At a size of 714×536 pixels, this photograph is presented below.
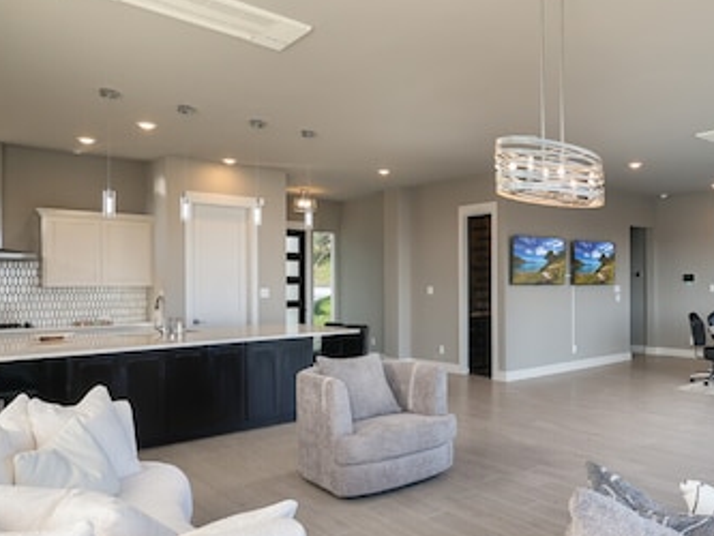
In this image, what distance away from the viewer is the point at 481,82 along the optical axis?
4341mm

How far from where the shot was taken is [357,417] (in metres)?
4.06

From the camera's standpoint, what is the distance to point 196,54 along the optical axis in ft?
13.6

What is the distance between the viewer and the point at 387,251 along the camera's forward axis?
9.71 m

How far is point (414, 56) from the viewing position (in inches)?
155

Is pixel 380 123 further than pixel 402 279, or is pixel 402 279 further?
pixel 402 279

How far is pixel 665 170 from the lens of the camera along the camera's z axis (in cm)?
745

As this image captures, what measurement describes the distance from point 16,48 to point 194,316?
12.8 ft

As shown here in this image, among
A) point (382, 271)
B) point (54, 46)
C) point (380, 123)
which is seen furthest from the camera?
point (382, 271)

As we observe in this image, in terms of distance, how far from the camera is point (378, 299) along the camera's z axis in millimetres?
10594

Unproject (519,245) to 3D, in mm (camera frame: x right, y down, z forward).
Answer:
(2337, -314, 8029)

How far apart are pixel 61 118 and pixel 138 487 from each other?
13.9 ft

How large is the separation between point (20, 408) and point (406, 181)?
6.74m

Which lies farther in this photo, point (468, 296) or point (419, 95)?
point (468, 296)

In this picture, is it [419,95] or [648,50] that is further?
[419,95]

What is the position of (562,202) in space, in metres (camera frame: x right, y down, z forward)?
(1.08, -0.34, 2.92)

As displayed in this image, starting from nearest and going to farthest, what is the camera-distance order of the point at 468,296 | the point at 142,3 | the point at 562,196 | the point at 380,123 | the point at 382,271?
the point at 562,196, the point at 142,3, the point at 380,123, the point at 468,296, the point at 382,271

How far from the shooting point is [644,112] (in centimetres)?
491

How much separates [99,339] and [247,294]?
2.53m

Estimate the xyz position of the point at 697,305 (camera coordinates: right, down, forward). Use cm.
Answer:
(611, 67, 964)

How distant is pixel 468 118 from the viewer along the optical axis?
535cm

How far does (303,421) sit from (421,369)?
89 cm

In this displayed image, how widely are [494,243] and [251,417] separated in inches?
165
